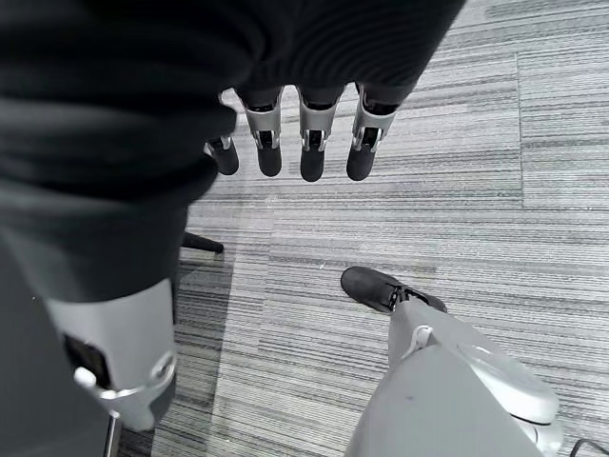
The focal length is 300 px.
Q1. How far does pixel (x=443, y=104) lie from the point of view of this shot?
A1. 56.0 cm.

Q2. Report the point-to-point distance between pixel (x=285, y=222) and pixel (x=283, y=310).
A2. 18.1 cm.

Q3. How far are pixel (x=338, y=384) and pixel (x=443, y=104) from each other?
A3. 55.0 cm.

